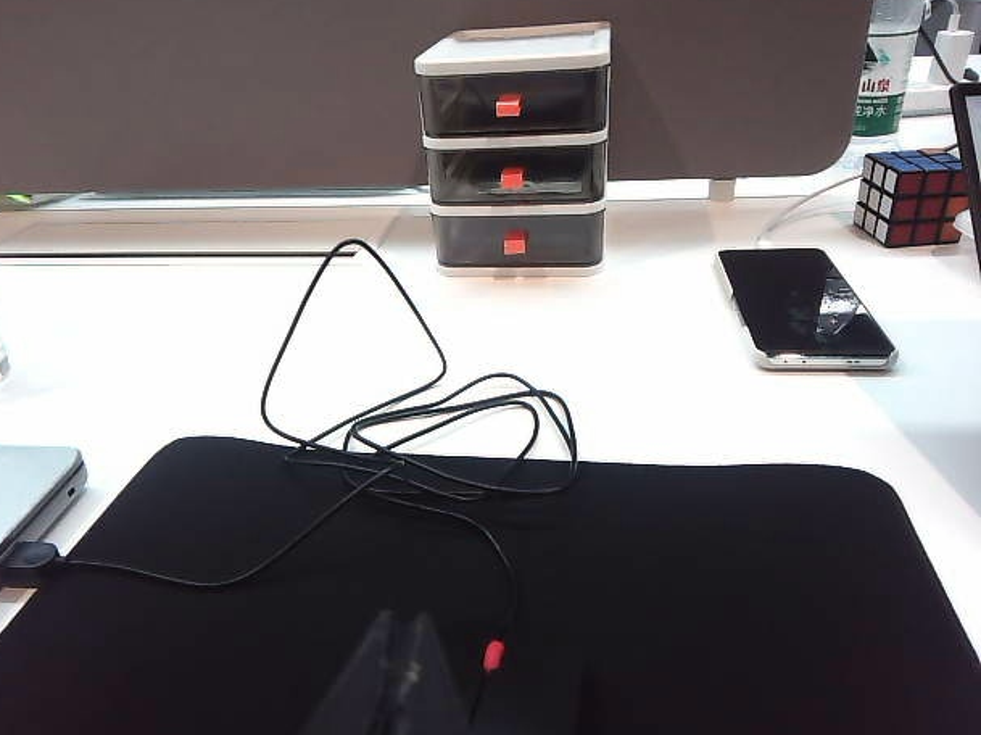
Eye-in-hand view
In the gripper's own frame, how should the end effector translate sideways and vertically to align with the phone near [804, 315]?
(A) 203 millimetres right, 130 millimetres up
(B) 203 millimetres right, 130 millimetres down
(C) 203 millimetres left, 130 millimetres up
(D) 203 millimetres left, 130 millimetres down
(B) 203 millimetres right, 130 millimetres down
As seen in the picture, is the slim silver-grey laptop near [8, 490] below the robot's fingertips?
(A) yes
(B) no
(B) no
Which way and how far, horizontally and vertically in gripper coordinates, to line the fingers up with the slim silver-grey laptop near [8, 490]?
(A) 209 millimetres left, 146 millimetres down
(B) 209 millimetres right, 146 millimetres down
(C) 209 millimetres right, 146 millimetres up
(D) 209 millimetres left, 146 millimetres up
(A) 209 millimetres left, 146 millimetres down
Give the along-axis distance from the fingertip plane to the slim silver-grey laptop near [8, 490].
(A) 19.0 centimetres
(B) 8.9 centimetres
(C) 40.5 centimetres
(A) 19.0 centimetres
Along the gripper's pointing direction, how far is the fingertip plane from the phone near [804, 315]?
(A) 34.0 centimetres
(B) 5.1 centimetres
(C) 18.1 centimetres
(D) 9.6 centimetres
(A) 34.0 centimetres
